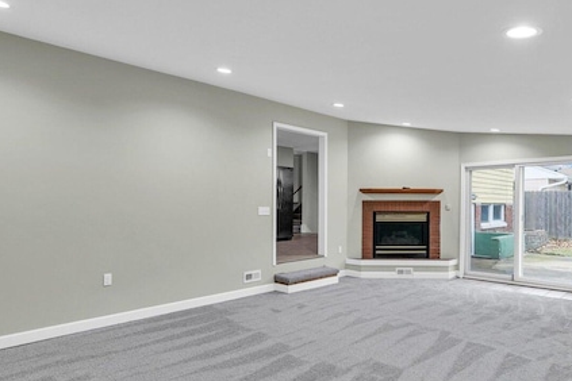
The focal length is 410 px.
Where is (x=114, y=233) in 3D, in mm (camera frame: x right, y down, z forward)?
(-1678, 422, 4163)

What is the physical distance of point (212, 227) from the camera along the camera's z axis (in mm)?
4960

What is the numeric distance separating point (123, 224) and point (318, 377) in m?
2.49

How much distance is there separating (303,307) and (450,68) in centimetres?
299

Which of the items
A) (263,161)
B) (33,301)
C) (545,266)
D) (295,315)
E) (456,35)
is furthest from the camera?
(545,266)

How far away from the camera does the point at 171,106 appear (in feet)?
15.1

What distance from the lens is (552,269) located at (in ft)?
21.8

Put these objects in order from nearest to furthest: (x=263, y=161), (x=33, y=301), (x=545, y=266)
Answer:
(x=33, y=301), (x=263, y=161), (x=545, y=266)

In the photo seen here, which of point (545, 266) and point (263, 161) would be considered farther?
point (545, 266)

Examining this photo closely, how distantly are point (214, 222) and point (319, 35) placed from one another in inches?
106

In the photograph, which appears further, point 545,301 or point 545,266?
point 545,266

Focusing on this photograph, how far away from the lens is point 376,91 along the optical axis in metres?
4.51

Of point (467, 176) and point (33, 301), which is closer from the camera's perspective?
point (33, 301)

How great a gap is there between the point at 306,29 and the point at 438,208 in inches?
188

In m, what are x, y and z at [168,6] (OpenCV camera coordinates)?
(-0.75, -1.19, 2.76)

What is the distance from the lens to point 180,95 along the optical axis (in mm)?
4692

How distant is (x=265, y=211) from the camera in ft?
18.2

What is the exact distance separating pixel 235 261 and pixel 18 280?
7.48 feet

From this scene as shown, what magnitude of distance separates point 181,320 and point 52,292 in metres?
1.19

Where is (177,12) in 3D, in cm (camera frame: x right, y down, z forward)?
(-72, -119, 286)

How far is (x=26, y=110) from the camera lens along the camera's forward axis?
3.67 metres

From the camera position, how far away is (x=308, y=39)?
313 centimetres

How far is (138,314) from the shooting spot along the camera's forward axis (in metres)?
4.29
